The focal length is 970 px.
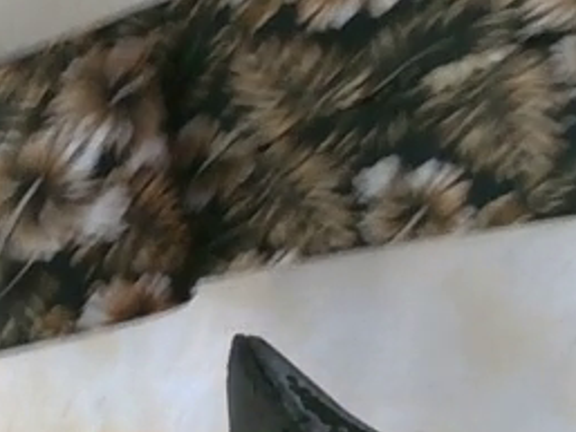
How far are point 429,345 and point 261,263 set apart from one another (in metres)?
0.044

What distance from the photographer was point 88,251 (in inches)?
7.78

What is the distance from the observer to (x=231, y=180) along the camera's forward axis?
0.233m

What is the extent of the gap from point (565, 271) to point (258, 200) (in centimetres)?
7.0

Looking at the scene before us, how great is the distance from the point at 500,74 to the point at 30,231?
0.107 meters

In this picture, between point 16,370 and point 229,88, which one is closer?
point 229,88

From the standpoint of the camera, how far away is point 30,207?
0.645 feet

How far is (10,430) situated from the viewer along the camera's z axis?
0.260 m

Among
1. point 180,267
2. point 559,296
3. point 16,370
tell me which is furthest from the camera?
point 16,370

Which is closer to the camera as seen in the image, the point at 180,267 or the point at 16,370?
the point at 180,267

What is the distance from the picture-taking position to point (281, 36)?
227 millimetres

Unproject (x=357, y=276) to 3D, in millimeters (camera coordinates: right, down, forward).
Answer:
(15, 14, 237)

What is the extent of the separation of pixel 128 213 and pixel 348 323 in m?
0.067

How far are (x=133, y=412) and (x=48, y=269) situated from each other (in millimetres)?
70

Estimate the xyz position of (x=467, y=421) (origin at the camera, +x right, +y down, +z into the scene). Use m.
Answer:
(0.041, 0.048, 0.238)

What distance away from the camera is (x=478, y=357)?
9.25 inches

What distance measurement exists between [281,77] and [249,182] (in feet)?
0.084

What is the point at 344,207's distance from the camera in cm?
23.0

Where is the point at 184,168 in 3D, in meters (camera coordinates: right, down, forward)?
(-0.026, -0.011, 0.235)

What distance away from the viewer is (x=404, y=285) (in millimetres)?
236

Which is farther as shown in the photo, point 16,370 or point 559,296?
point 16,370

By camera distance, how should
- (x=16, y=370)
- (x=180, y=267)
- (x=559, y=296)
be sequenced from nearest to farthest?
(x=180, y=267) → (x=559, y=296) → (x=16, y=370)

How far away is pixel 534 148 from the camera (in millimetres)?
222
